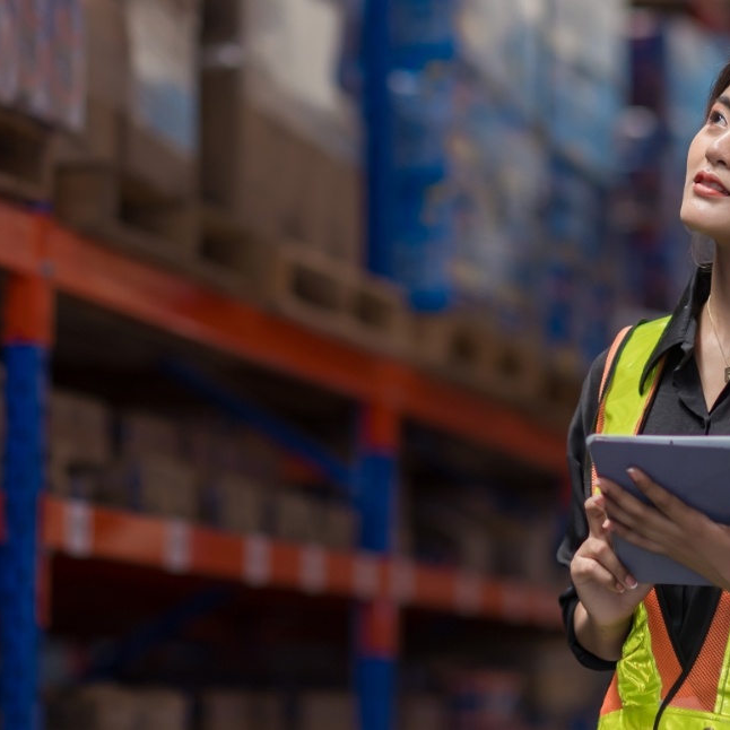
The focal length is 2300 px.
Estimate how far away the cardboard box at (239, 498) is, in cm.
637.5
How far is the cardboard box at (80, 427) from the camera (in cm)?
559.8
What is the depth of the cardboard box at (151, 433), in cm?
599.2
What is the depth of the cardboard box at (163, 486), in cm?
596.1
